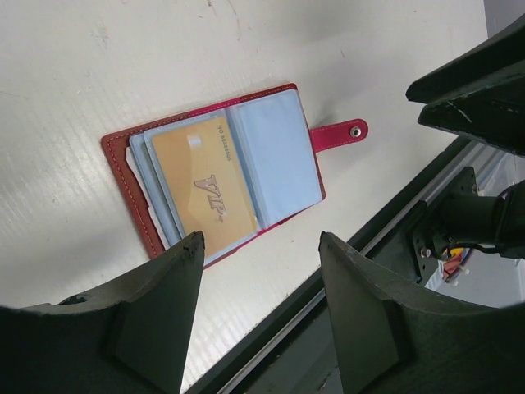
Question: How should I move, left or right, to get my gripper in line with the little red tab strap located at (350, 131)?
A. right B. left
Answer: A.

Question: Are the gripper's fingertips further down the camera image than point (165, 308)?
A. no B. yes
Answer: A.

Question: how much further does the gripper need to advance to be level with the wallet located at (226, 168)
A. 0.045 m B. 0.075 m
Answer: B.

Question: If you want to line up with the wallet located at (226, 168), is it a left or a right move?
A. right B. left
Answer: B.

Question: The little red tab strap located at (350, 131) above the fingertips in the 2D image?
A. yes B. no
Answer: A.

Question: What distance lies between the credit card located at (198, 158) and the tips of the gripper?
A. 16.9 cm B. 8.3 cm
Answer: B.

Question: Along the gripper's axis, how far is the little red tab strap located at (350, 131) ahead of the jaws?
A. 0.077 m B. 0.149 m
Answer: B.

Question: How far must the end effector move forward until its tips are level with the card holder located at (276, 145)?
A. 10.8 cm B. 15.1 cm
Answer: A.

